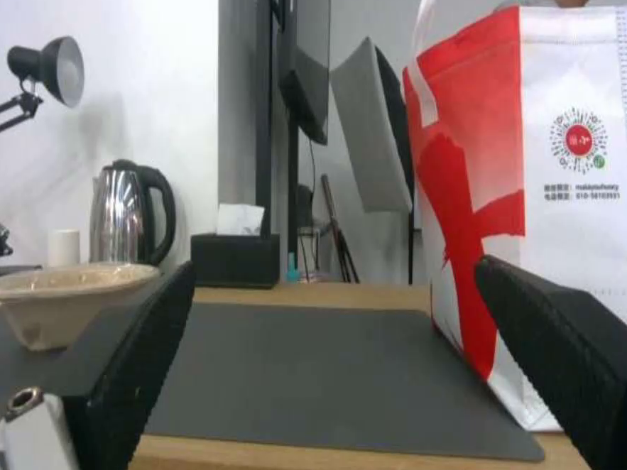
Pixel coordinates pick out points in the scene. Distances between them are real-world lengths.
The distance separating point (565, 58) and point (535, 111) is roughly 0.044m.
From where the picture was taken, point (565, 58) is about 0.297m away.
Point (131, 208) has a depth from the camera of 0.839m.
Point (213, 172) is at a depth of 0.936m.
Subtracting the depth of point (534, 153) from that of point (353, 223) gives 3.505m.
